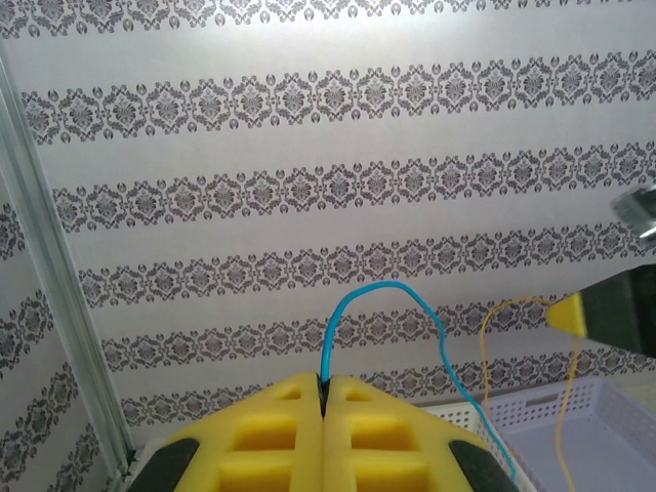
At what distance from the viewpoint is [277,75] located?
566mm

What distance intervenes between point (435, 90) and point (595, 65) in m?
0.243

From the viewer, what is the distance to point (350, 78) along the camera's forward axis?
0.575 meters

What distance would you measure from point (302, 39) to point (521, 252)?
0.499 meters

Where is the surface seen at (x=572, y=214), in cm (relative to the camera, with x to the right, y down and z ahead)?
(42.8, -5.9, 68.1)

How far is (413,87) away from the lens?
1.923ft

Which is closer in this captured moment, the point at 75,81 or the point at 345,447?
the point at 345,447

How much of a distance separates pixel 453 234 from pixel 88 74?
0.596m

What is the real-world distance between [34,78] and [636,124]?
2.925 feet

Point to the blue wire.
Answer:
(386, 284)

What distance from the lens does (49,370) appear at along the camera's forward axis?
2.006 ft

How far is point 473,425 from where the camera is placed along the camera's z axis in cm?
71.6

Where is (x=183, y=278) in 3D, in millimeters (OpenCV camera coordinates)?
(-228, 48, 669)

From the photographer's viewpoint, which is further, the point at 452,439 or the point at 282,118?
the point at 282,118

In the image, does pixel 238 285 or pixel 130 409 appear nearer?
pixel 238 285

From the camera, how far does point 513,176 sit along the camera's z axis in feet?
2.128

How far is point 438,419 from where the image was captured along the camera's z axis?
0.235 ft

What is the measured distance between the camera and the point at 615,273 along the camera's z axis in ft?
2.394
